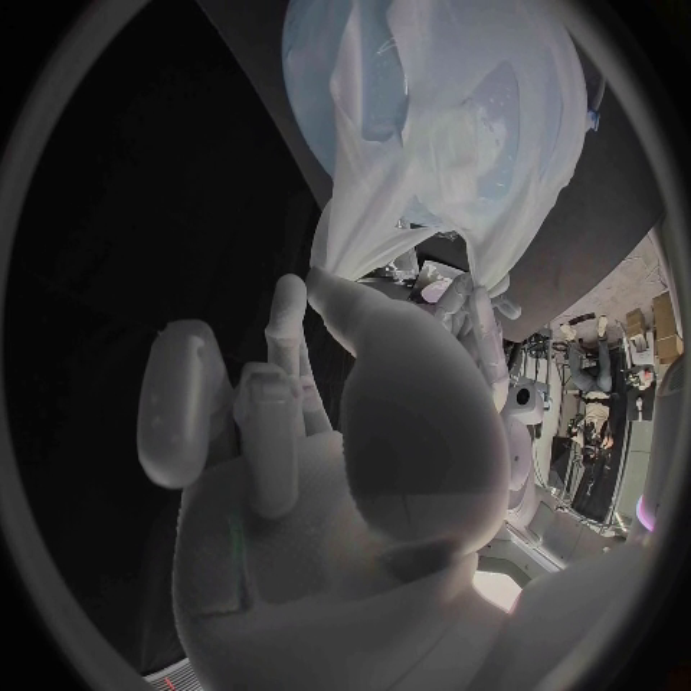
Question: Which is farther from the spot the photo was taken from, pixel (216,249) or pixel (174,308)?
1. pixel (174,308) 2. pixel (216,249)
Answer: 2

Question: I need to know if pixel (434,258) is closer than 30 centimeters to the camera.
1. No 2. Yes
Answer: 1

Question: Taking 24 centimeters as the threshold, is pixel (212,182) beyond it from the camera?
1. Yes 2. No
Answer: 1

Question: How far away does pixel (222,239) sit from the point where this was shot?
1. 43.1 centimeters 2. 87.1 centimeters 3. 176.0 centimeters
Answer: 1

Question: Please compute the straight-line distance between pixel (216,249) and pixel (220,292).
1. 5.0 centimeters 2. 9.5 centimeters 3. 18.1 centimeters 4. 2.6 centimeters
Answer: 2

Question: ok so pixel (220,292) and pixel (413,256), which one is further away from the camera in this shot
1. pixel (220,292) 2. pixel (413,256)
Answer: 1

